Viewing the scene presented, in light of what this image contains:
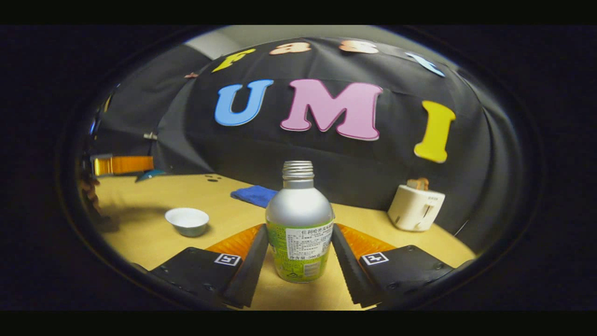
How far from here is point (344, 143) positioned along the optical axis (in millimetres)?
460

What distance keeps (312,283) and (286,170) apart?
0.174 m

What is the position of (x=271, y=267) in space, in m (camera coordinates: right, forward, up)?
(-0.041, 0.169, -0.151)

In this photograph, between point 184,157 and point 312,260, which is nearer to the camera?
point 312,260

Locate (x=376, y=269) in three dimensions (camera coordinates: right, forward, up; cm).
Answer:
(4.6, 5.4, -6.0)

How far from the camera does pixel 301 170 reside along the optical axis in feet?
0.402

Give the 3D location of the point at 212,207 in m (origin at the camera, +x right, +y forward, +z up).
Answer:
(-0.236, 0.323, -0.087)

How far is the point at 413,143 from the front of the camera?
37.3cm

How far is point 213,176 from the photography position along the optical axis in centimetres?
63.8

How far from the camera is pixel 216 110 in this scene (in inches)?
20.21

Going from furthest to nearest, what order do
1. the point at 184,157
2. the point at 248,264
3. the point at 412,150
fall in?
the point at 184,157 > the point at 412,150 > the point at 248,264

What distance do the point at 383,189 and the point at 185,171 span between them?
0.959 metres

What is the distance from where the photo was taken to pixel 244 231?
0.407ft

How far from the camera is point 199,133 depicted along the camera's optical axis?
0.537m

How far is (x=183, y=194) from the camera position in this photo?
0.340 meters

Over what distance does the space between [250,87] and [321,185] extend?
0.598 m

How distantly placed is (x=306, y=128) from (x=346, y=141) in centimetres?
15.1

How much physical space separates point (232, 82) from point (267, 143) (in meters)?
0.453

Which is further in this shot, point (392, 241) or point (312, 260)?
point (392, 241)

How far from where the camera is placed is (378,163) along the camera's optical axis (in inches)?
17.45

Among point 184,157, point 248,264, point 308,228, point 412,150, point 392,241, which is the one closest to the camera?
point 248,264

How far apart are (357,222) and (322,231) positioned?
347mm

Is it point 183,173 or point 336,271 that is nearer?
point 336,271
